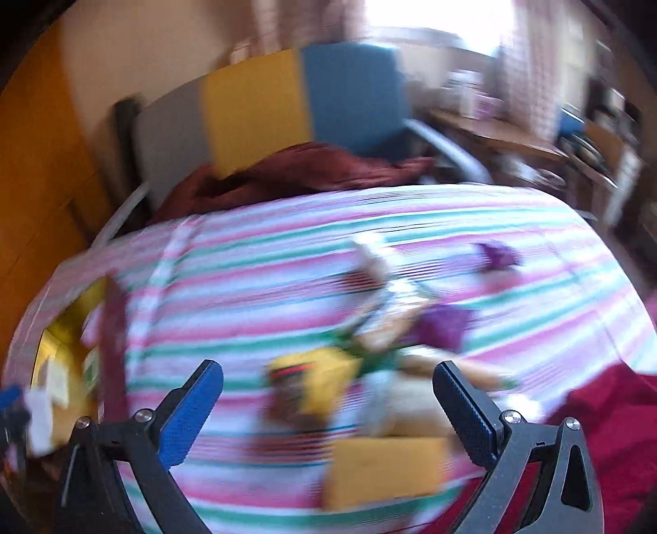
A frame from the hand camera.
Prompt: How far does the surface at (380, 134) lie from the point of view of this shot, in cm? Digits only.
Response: 79.2

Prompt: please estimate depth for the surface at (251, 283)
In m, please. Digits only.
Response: 0.317

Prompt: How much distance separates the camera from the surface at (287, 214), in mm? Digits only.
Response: 413

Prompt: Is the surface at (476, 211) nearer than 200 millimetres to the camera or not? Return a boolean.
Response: false

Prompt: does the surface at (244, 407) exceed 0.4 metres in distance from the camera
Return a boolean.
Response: false

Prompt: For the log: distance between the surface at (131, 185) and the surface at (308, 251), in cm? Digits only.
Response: 114.5

